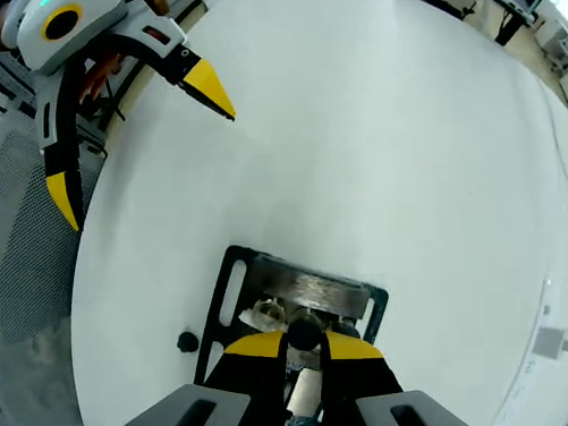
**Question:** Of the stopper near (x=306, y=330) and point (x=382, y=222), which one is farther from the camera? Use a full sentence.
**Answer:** Of point (x=382, y=222) and the stopper near (x=306, y=330), the more distant from the viewpoint is point (x=382, y=222).

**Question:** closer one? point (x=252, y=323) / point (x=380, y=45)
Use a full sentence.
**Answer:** Between point (x=252, y=323) and point (x=380, y=45), the lens is nearest to point (x=252, y=323).

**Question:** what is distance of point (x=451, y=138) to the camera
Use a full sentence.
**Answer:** The camera sees point (x=451, y=138) at a depth of 20.4 centimetres.

